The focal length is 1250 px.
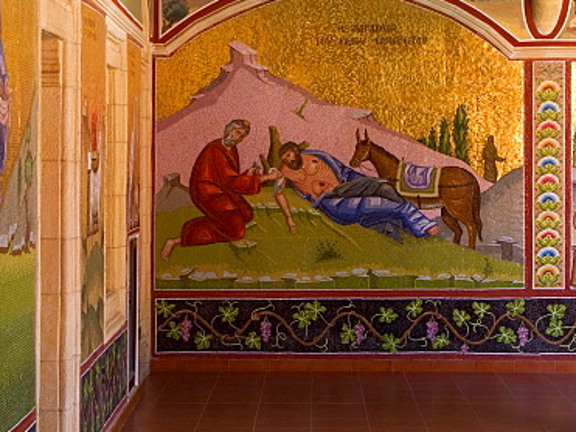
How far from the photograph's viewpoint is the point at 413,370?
39.5 ft

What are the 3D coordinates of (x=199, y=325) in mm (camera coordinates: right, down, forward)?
(-851, 1056, 12149)

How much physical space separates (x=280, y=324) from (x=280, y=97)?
2198mm

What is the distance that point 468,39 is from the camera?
39.7 feet

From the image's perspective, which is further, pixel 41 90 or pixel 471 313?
pixel 471 313

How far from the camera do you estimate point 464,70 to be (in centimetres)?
1212

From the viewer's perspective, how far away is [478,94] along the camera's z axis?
12134 millimetres

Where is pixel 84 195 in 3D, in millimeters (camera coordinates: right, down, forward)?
(-1259, -132, 7808)

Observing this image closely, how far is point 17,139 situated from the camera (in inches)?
220

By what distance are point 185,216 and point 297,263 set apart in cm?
117

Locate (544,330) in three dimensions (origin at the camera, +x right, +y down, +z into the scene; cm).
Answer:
(252, 112, 1221)

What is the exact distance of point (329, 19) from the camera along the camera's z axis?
12.1m

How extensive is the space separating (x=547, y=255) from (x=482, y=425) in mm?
3195

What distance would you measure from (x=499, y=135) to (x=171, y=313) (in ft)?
11.9

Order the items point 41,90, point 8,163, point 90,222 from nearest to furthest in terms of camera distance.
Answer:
point 8,163 < point 41,90 < point 90,222

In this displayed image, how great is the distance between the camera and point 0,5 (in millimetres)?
5144

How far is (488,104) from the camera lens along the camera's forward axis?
12.2m

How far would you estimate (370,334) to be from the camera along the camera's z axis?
1217 cm

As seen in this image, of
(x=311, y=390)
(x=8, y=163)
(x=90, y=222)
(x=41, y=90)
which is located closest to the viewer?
(x=8, y=163)

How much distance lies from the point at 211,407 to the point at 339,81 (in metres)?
3.63

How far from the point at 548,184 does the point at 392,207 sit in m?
1.58

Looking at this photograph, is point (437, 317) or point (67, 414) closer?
point (67, 414)

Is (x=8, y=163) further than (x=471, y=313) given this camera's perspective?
No
